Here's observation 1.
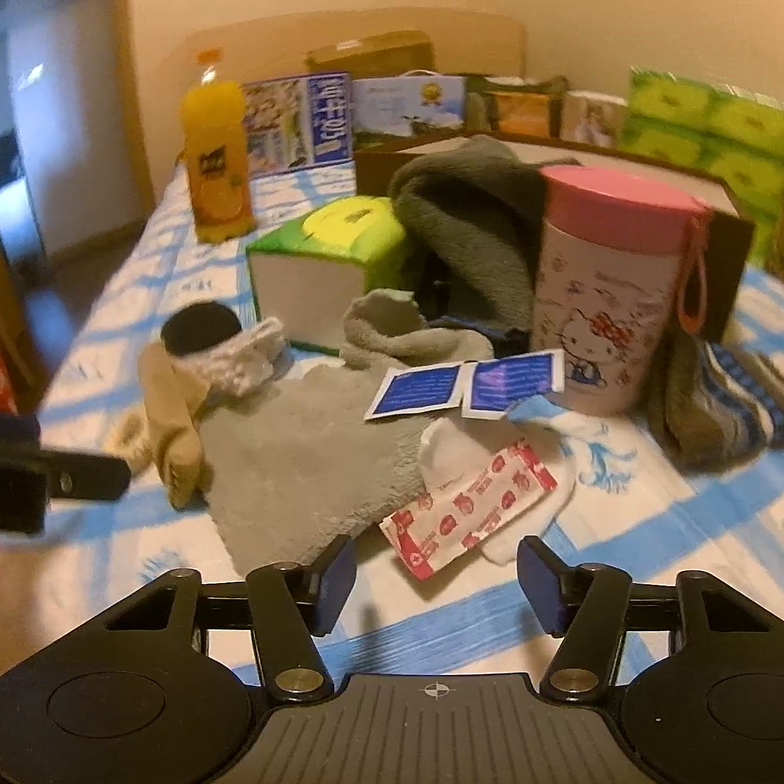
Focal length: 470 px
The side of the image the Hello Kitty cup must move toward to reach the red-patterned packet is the left.
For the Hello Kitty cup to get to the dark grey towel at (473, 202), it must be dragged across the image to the left.
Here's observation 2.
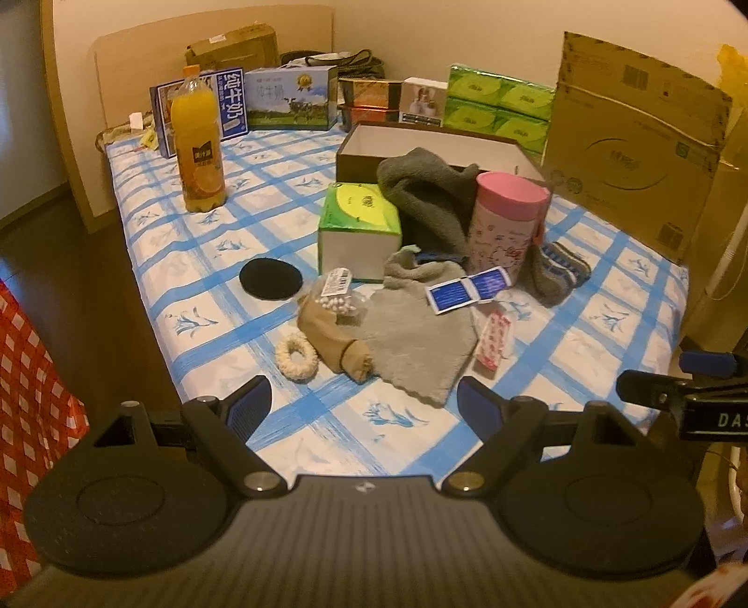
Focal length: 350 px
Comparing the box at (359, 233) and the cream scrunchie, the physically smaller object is the cream scrunchie.
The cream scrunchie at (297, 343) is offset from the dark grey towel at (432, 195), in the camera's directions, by 15.8 centimeters left, 18.1 centimeters down and 9.1 centimeters back.
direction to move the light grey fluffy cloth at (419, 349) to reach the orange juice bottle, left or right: left
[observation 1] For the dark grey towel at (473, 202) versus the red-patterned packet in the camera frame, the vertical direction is up.
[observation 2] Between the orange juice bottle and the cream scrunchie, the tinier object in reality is the cream scrunchie.
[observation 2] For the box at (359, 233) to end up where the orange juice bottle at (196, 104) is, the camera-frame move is 28.0 centimeters left, 25.2 centimeters up and 7.7 centimeters forward.
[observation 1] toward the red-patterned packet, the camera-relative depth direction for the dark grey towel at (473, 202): closer
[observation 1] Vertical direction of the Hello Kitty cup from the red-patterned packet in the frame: up
